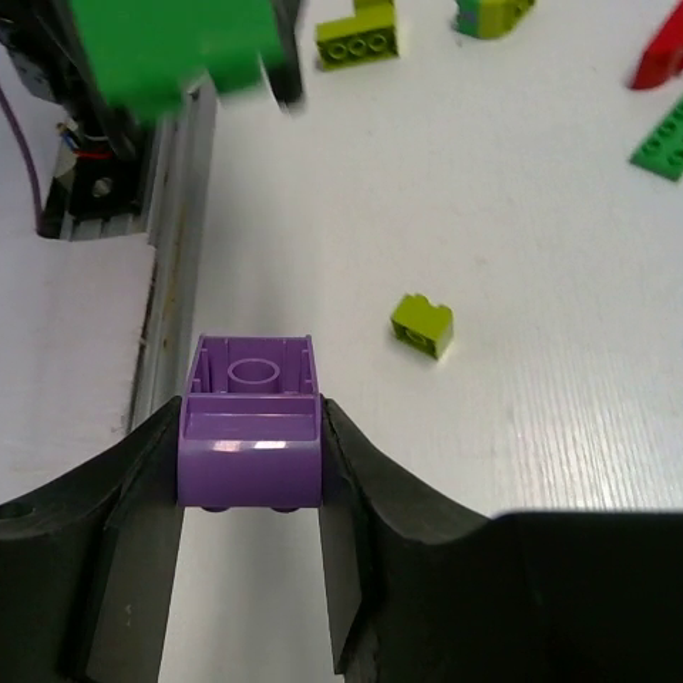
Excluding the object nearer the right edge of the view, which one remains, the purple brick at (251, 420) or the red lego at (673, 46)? The purple brick.
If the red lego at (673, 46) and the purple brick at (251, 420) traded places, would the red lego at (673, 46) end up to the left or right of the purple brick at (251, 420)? Left.
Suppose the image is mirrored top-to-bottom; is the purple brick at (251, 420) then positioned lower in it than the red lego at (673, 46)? No.
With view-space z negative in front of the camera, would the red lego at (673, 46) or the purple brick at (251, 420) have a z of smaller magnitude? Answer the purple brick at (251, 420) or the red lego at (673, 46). The purple brick.
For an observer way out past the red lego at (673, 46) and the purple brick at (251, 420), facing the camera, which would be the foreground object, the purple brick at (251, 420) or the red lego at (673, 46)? The red lego.
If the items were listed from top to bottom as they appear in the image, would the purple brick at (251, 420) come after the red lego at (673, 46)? Yes.
